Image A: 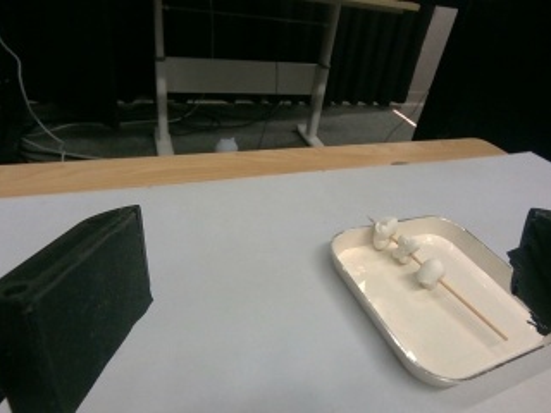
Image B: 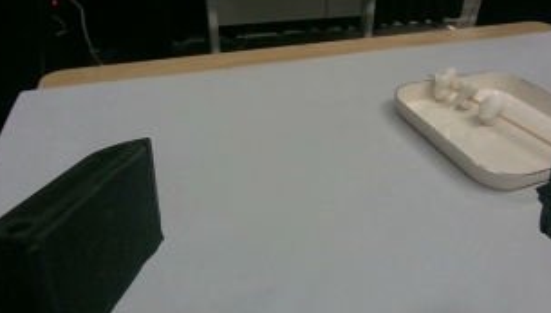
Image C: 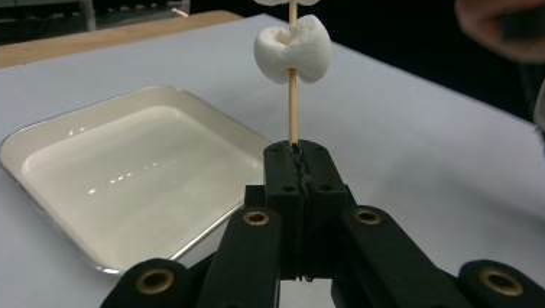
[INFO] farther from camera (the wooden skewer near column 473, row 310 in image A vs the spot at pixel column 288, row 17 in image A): The spot at pixel column 288, row 17 in image A
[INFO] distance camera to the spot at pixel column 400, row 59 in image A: 2.29 m
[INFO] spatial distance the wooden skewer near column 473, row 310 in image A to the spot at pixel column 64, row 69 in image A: 1.70 m
